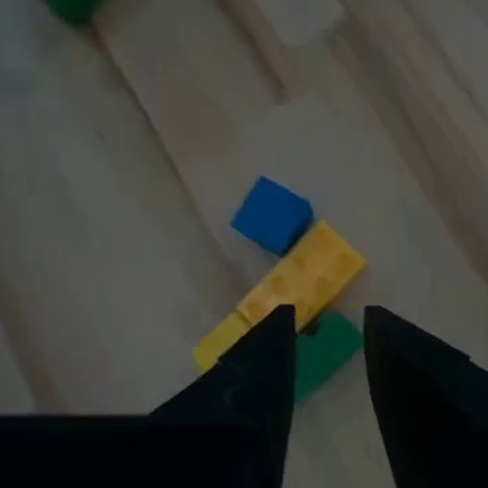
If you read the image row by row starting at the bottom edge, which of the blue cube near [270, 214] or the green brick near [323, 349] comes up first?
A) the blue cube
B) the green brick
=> B
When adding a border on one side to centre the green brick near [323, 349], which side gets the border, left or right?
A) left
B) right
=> B
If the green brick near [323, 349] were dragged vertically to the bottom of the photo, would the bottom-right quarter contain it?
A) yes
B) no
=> A
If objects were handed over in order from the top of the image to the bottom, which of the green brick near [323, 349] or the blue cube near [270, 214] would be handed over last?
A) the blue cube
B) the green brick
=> B
